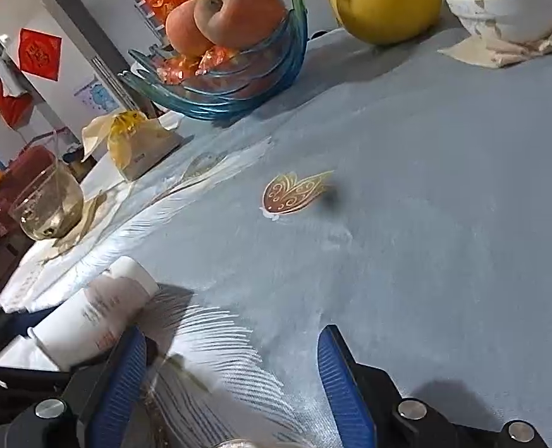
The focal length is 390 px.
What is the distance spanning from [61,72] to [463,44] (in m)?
2.493

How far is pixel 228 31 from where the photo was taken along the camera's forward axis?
1.095 feet

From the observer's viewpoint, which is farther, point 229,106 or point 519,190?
point 229,106

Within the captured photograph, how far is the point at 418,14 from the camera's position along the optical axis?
337 mm

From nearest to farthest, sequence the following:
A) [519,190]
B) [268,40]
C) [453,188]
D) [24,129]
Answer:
1. [519,190]
2. [453,188]
3. [268,40]
4. [24,129]

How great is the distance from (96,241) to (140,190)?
7.8 cm

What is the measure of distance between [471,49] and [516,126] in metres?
0.130

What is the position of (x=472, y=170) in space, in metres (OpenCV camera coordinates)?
(0.103, -0.028, 0.185)

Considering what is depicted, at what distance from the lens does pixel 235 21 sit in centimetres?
32.4

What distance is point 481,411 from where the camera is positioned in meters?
0.104

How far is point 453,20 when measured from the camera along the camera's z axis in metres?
0.344

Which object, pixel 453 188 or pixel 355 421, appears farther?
pixel 453 188

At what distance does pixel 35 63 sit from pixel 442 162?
266.6 centimetres

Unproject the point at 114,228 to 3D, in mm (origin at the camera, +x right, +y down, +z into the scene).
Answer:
(-162, 4, 370)

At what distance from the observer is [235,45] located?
0.351 m

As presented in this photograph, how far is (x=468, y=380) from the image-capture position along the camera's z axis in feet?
0.375

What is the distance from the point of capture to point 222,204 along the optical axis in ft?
0.951

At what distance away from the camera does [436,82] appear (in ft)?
0.880

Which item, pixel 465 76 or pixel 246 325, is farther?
pixel 465 76

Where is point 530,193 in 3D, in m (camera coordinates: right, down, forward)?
(0.120, -0.015, 0.155)

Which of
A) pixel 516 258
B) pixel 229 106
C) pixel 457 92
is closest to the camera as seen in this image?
pixel 516 258

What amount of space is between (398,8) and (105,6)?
8.033 feet

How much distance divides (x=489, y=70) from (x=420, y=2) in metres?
0.137
